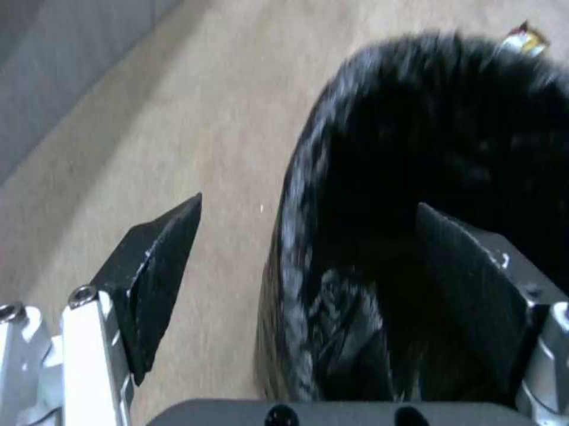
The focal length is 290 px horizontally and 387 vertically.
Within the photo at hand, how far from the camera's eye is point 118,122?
467mm

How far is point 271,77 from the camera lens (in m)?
0.536

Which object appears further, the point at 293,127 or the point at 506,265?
the point at 293,127

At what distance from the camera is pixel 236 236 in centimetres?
41.6

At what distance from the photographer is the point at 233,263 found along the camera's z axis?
0.401m

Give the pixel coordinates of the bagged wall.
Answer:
(308, 236)

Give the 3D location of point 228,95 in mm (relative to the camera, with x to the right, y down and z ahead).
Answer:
(-100, -154, 511)

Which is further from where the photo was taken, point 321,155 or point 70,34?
point 70,34

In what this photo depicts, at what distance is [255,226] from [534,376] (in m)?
0.365

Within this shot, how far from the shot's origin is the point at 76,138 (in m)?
0.446

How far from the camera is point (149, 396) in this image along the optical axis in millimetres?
335

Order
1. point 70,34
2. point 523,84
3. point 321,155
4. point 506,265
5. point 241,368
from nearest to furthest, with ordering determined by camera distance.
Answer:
point 506,265, point 321,155, point 523,84, point 241,368, point 70,34

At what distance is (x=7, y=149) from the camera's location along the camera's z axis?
0.381 metres

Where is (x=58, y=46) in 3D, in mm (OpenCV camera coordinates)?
(-311, -170, 392)

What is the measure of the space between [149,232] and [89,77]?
47.9 centimetres

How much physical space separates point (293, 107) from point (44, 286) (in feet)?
1.361

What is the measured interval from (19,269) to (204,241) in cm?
23.4

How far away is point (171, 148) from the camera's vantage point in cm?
46.0
